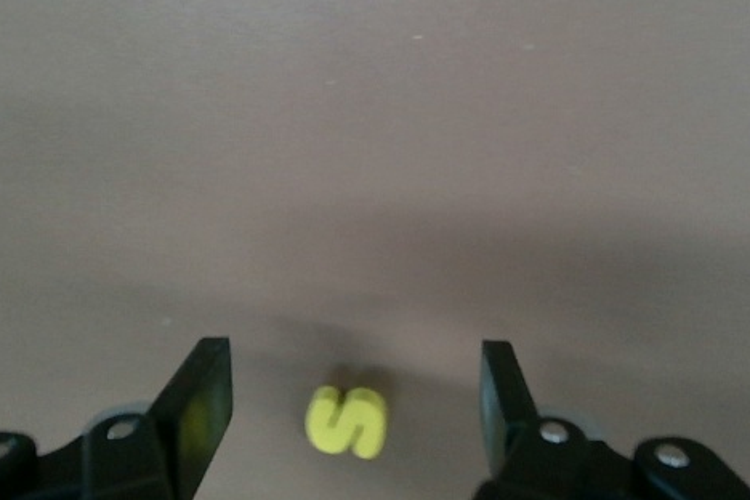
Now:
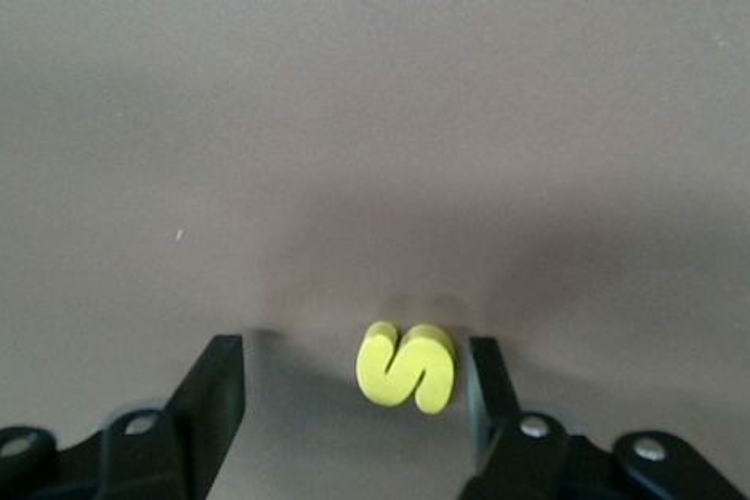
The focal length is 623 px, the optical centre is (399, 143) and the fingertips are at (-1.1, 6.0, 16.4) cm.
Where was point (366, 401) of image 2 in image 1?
[315, 449]
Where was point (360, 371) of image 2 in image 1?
[308, 422]
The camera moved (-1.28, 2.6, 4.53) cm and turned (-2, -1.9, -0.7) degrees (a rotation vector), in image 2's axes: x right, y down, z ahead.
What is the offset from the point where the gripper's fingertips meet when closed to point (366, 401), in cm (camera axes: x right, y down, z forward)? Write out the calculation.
Match in image 1: (315, 449)
Lens distortion: small
With the camera's turn undone = (315, 449) rotated by (2, 1.9, 0.7) degrees = (334, 420)
Parallax in x = 334 - 366 = -32 px
Pixels from centre = 334 - 399 = -65 px
Depth = (focal length * move right - pixels from centre * move ahead) / parallax = (623 * (-1.28) - (-65) * 4.53) / (-32) = (-797.44 - (-294.45)) / (-32) = -502.99 / (-32) = 15.7 cm
Right of the camera = (x - centre x) * depth / focal length = (366 - 399) * 15.7 / 623 = -0.8 cm
Down from the camera = (y - centre y) * depth / focal length = (401 - 143) * 15.7 / 623 = 6.5 cm
Offset = (right, down, depth) - fingertips = (-0.8, 6.5, 15.7) - (-1.1, 6.0, 16.4) = (0.3, 0.5, -0.7) cm
If I closed now, would that point be between the fingertips? yes
